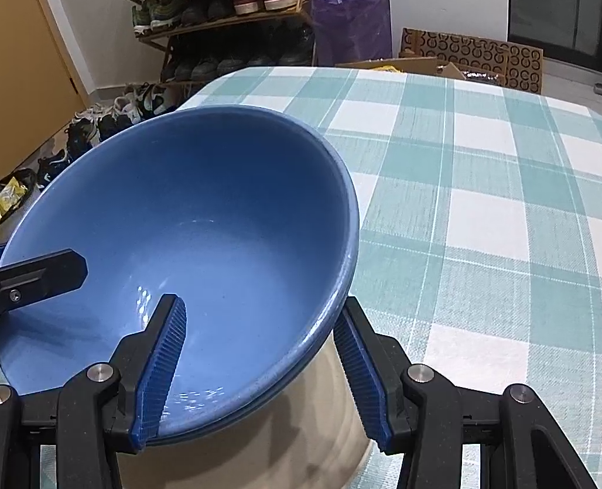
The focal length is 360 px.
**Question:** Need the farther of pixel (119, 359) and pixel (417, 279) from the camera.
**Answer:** pixel (417, 279)

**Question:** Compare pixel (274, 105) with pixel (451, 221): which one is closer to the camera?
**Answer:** pixel (451, 221)

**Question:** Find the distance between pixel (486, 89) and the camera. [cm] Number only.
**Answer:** 44.7

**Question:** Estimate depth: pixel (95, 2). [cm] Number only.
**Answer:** 131.8

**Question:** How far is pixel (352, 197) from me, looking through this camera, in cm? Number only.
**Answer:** 12.4

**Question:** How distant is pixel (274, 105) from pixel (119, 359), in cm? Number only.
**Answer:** 45.6

